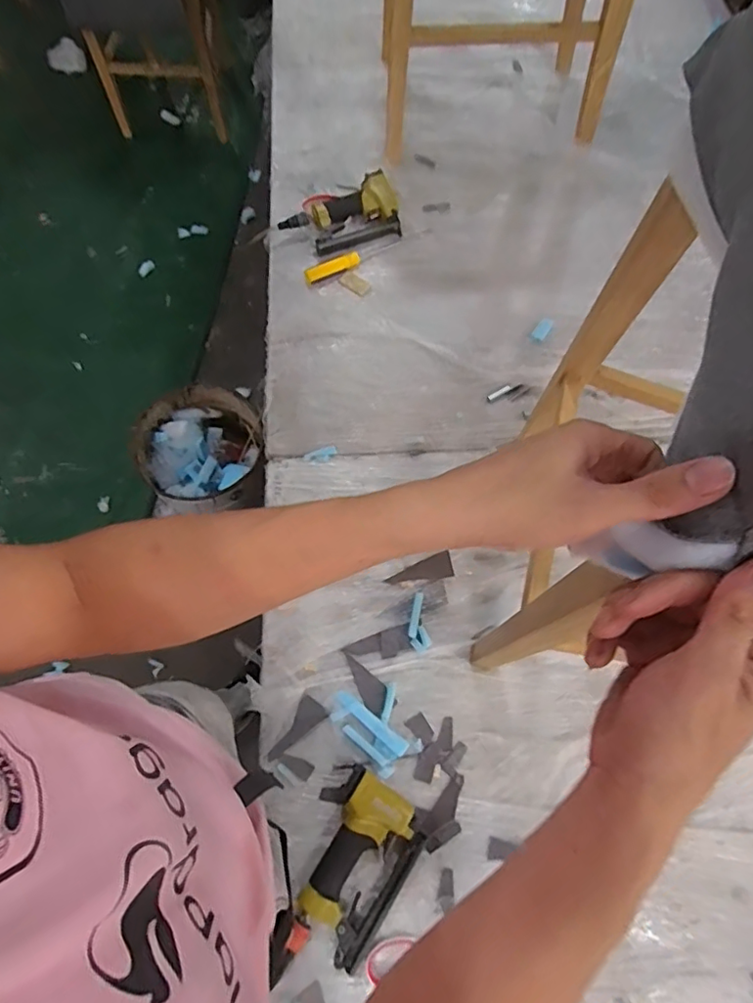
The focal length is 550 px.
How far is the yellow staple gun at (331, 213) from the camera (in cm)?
109.8
